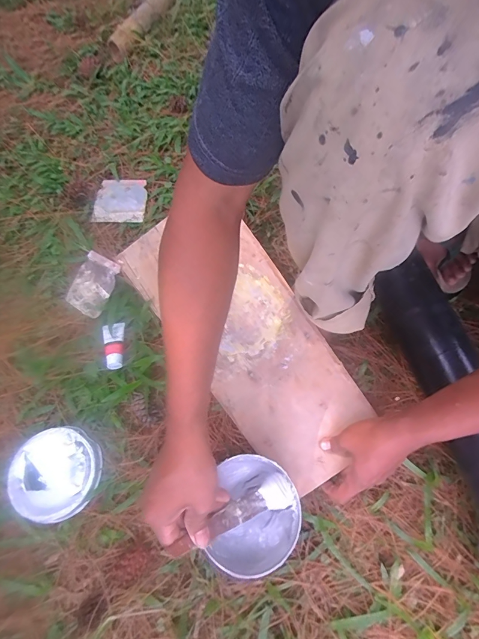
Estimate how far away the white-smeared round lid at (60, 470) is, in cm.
49.8
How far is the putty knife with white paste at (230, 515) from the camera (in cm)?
40.2
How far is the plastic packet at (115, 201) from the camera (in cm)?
70.2
